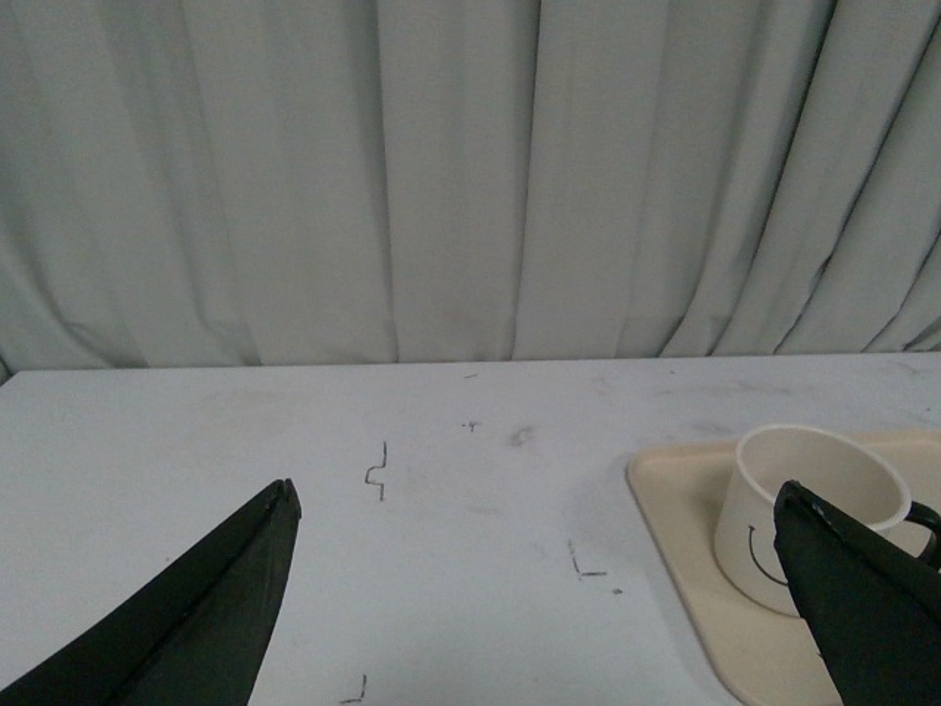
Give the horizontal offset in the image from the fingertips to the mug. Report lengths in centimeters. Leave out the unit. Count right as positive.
23.1
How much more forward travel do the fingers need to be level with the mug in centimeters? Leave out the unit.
20.6
